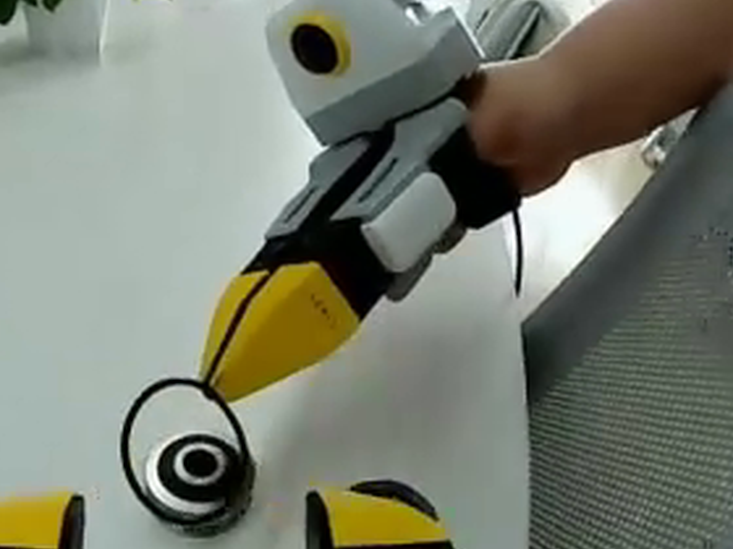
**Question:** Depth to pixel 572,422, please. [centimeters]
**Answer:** Maybe 26 centimeters.

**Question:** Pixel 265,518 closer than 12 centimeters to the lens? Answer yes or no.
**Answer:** No

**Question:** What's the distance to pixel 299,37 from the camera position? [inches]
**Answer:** 8 inches, roughly.

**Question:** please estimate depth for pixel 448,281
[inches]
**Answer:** Its depth is about 14 inches.

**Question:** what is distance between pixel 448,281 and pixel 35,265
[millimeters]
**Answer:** About 260 millimeters.

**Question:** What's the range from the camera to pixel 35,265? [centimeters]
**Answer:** About 29 centimeters from the camera.

